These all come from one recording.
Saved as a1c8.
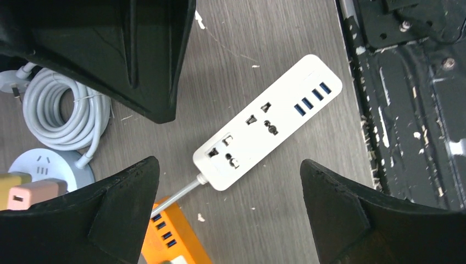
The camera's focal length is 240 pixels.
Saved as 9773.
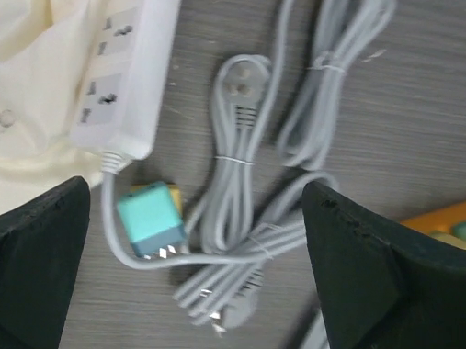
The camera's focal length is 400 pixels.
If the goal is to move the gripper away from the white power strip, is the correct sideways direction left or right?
right
